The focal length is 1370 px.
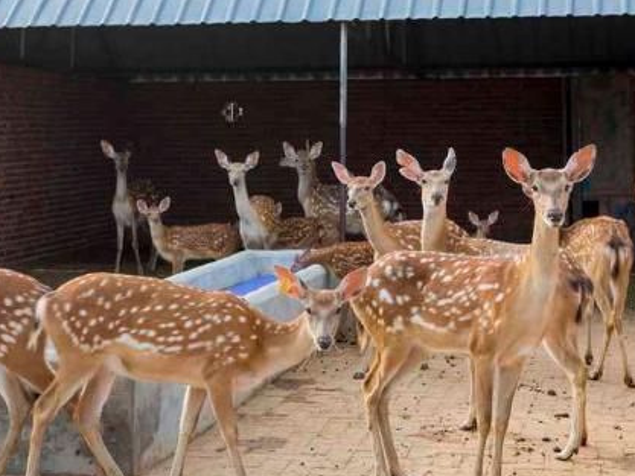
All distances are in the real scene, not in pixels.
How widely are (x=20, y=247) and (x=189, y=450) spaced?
9020 millimetres

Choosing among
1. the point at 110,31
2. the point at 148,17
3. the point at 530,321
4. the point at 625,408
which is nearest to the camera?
the point at 530,321

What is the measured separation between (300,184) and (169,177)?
4064 mm

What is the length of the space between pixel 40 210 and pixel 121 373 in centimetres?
1051

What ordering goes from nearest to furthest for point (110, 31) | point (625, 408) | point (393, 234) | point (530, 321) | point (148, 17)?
point (530, 321), point (625, 408), point (393, 234), point (148, 17), point (110, 31)

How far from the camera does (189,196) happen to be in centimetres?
1954

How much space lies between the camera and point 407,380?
10.1 m

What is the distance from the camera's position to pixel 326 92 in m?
19.0

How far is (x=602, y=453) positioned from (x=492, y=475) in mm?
1224

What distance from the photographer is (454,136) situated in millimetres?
18583

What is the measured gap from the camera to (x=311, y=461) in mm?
7723

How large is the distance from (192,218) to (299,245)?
18.0 feet

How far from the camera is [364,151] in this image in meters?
18.9

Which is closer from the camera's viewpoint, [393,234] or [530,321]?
[530,321]

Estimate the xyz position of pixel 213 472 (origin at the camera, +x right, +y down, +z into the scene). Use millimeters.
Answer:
(-565, 1279, 7477)

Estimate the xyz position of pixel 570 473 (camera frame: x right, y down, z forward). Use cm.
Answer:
(137, 128, 743)

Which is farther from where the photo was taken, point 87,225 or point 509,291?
point 87,225

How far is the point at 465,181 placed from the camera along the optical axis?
18.4 m

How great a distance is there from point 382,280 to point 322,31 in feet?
30.7

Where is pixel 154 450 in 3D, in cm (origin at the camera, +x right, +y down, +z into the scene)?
(-89, 117, 753)

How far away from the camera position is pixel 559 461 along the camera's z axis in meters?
7.69

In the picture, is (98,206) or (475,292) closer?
(475,292)

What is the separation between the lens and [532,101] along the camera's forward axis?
60.0ft
